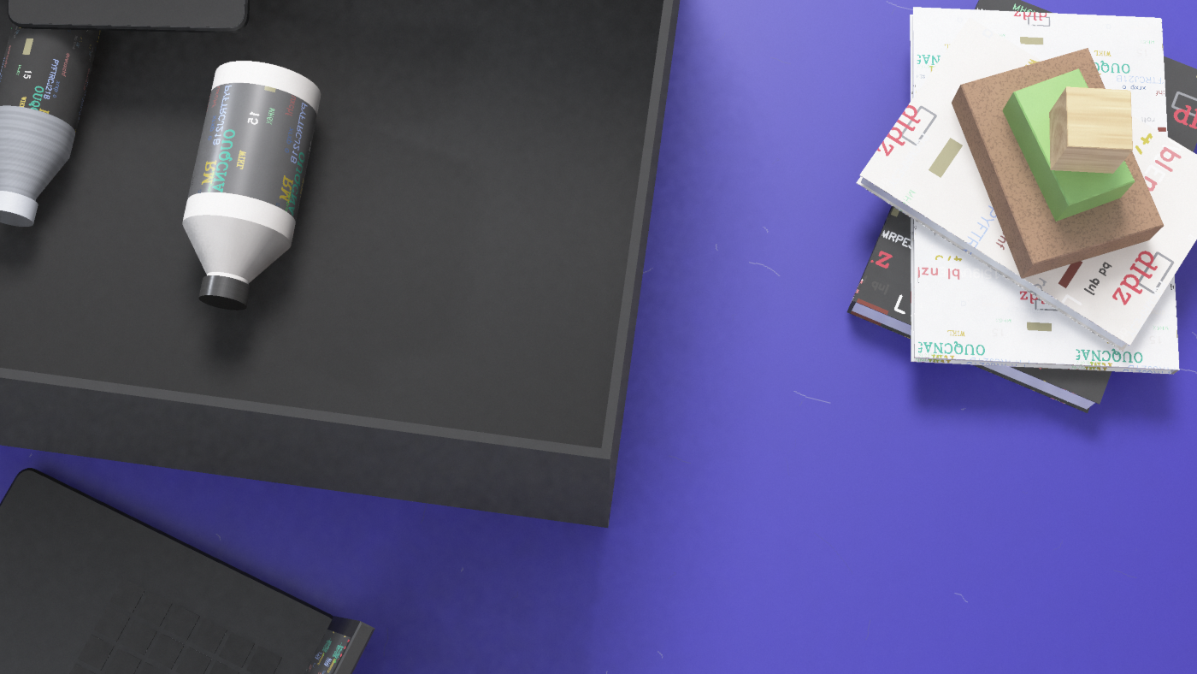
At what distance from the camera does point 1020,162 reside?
97.0cm

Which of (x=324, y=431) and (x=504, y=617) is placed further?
(x=504, y=617)

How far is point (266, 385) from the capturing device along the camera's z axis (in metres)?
1.014

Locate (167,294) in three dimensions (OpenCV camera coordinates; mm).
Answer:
(-280, -27, 1030)

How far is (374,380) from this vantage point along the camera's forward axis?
1015 mm

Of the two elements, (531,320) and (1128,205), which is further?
(531,320)

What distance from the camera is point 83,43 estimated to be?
40.81 inches

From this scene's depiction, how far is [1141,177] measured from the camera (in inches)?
38.09

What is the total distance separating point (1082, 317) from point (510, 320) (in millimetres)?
359

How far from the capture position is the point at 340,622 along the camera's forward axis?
2.914 ft

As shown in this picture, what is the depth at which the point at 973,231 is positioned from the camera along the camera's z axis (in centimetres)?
98.9

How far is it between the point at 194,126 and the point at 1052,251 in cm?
56.1

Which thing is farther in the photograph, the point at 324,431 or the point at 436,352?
the point at 436,352

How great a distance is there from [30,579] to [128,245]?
222 mm

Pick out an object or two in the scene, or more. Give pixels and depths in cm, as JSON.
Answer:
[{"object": "block", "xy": [1090, 130], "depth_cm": 90.5}]

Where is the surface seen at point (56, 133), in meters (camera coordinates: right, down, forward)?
(-0.347, -0.131, 1.016)

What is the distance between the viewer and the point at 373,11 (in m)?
1.084

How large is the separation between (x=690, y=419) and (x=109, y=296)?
385 mm
